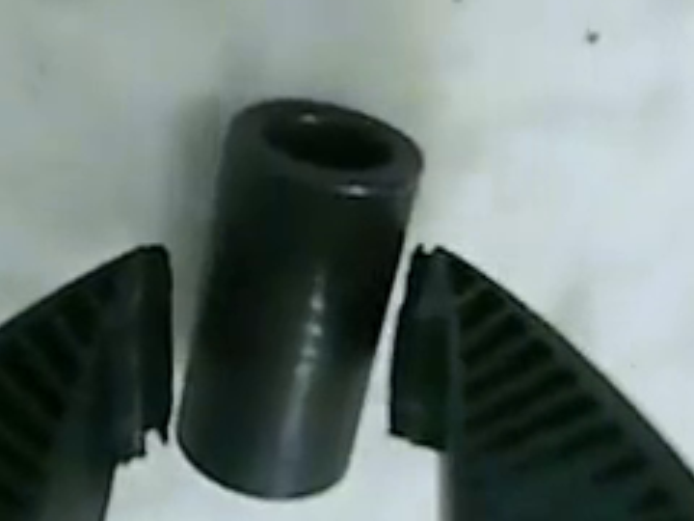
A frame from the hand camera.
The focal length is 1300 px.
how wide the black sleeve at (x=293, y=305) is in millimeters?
18

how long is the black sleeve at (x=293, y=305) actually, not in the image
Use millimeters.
39

